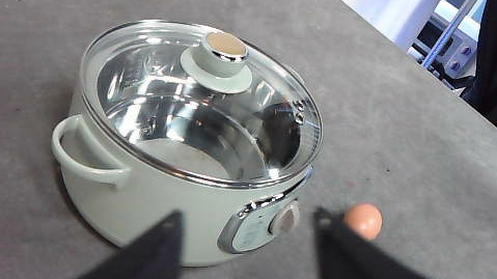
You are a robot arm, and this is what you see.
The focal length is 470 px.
If a cursor that belongs on the lid sat on the egg located at (363, 221) instead, which way would it be off, right or left?
[1] left
[2] right
[2]

If I flick the egg located at (363, 221) sideways toward whichever left-or-right border of the image is farthest, does it go right or left?
[1] right
[2] left
[2]

